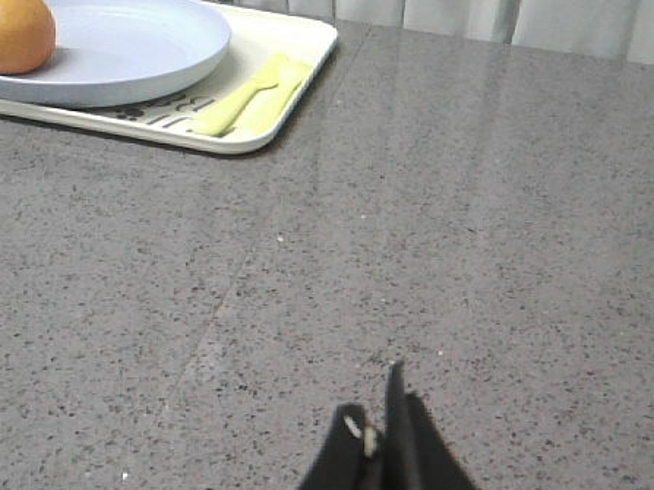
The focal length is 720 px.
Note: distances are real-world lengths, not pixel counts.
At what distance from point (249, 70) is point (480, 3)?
25.6 cm

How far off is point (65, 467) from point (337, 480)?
23.0cm

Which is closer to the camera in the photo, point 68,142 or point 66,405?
point 66,405

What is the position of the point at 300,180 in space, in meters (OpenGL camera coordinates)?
(-0.017, 0.042, -0.475)

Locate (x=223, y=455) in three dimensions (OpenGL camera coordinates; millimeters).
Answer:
(-42, -85, -293)

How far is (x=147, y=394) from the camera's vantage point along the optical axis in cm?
31.7

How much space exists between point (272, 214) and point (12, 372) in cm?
17.2

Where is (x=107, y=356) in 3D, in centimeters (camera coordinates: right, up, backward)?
(-10.0, -5.1, -33.5)

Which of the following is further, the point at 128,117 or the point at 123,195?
the point at 128,117

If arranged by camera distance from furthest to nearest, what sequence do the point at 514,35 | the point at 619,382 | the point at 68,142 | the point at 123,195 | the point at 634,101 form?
the point at 514,35 > the point at 634,101 > the point at 68,142 > the point at 123,195 > the point at 619,382

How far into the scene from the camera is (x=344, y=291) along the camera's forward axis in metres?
0.382

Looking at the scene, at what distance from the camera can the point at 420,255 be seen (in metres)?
0.414

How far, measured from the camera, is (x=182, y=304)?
0.366 m

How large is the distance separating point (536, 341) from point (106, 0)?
511 millimetres

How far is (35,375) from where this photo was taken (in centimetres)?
32.3

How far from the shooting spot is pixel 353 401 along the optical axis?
1.050 feet

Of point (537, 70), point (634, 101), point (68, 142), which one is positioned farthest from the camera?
point (537, 70)

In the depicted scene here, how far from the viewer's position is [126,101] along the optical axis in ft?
1.702

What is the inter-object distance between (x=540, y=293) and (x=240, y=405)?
7.03 inches

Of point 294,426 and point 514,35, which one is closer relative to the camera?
point 294,426

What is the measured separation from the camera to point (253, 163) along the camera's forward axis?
48.8 centimetres

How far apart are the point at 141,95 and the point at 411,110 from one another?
0.207 metres

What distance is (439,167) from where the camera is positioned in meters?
0.503
